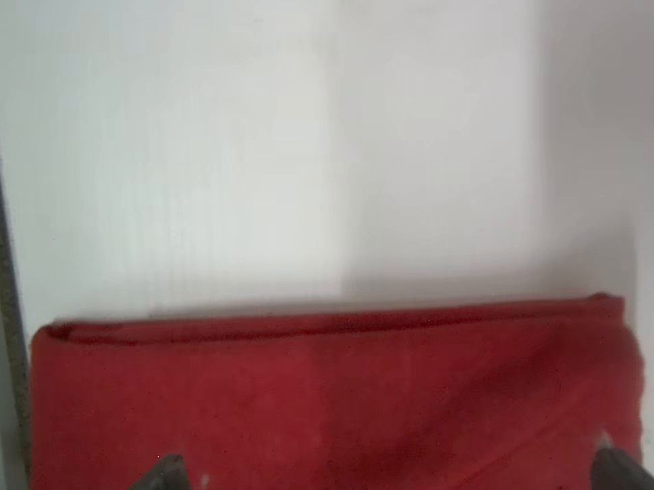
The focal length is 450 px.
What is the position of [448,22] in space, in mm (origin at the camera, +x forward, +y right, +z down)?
(158, 45, -77)

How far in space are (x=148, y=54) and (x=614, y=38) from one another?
6.77 inches

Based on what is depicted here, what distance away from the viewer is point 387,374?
163 mm

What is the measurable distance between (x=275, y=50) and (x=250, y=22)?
0.012 m

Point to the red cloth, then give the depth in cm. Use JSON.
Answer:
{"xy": [318, 411], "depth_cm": 16.7}

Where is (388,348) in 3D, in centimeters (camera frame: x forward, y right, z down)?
(16.3, 2.3, 3.4)

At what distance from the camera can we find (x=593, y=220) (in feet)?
0.543

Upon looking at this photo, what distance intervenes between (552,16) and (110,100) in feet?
0.535

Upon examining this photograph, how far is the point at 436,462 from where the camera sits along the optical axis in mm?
164

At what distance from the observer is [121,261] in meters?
0.179

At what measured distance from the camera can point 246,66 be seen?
166 mm

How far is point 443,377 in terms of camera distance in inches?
6.39

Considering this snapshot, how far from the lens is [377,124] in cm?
16.5

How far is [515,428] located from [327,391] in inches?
2.72

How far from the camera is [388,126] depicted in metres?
0.165
